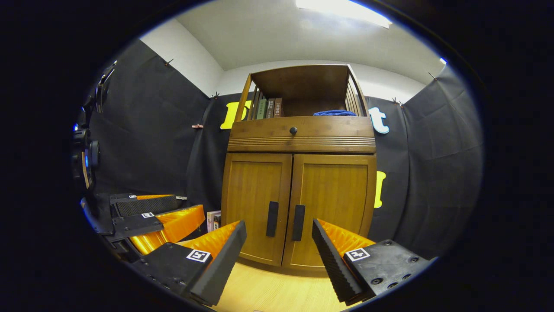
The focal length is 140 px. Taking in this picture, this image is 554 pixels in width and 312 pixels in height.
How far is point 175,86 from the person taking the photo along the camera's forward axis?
0.729 m

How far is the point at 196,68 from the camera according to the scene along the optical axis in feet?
4.080

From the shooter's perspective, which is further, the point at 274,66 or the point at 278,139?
the point at 274,66

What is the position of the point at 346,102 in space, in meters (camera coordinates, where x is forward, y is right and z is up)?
(0.792, 0.464, 0.439)

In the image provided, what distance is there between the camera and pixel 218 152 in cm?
107.0

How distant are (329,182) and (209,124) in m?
1.145

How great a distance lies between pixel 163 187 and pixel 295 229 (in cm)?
89.4

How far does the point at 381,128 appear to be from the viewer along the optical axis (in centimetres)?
87.0

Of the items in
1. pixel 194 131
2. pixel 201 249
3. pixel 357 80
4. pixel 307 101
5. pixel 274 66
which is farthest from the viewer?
pixel 274 66

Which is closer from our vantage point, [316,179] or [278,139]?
[316,179]

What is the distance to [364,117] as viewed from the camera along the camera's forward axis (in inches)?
16.40

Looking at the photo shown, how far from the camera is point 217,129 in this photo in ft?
3.696

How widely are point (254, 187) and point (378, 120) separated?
1121 mm

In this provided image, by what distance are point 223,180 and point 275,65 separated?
78.31 inches

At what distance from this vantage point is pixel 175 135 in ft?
2.682

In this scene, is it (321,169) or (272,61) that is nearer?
(321,169)

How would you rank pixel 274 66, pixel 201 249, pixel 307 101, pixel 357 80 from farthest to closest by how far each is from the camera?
pixel 274 66
pixel 307 101
pixel 357 80
pixel 201 249

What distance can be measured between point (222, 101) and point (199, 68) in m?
0.919

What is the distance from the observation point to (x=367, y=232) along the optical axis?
321mm

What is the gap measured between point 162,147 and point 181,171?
0.259 meters

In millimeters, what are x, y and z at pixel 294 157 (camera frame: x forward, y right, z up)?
(460, 55, 5)

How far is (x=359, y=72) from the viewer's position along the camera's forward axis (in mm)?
1255

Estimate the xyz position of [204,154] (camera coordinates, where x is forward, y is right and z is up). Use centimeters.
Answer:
(105.5, -62.1, 4.2)
